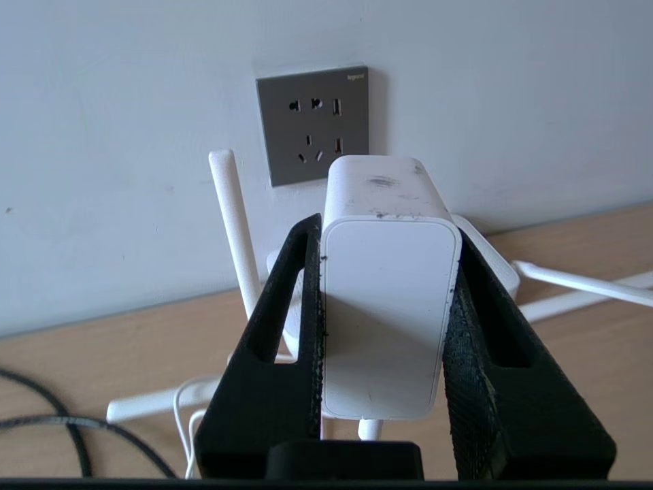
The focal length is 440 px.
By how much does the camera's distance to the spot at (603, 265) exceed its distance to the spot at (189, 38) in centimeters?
12.2 cm
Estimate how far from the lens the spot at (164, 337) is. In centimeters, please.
37.8 cm
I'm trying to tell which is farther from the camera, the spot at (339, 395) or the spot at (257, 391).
the spot at (339, 395)
